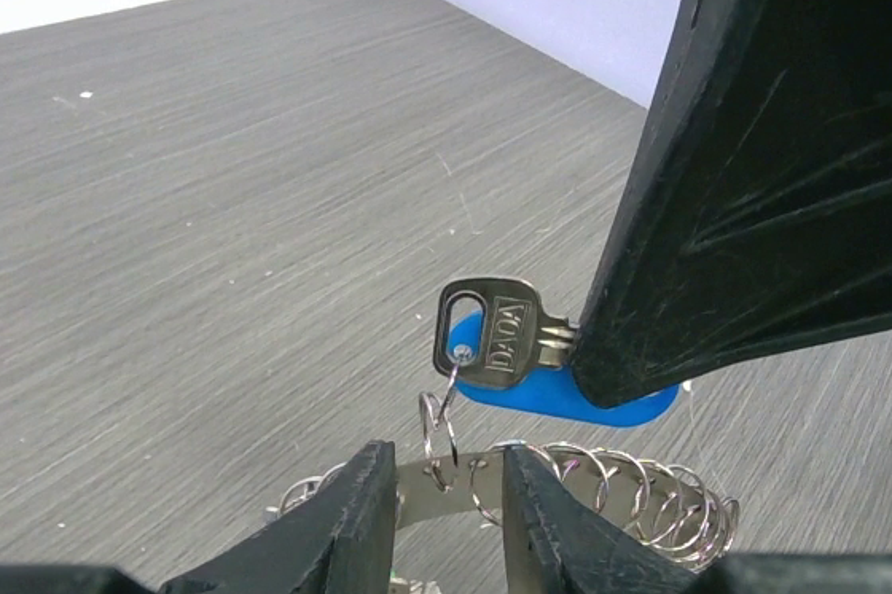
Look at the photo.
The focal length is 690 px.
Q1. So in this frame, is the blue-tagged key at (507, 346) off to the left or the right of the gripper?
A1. right

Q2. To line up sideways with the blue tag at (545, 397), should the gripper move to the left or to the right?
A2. right

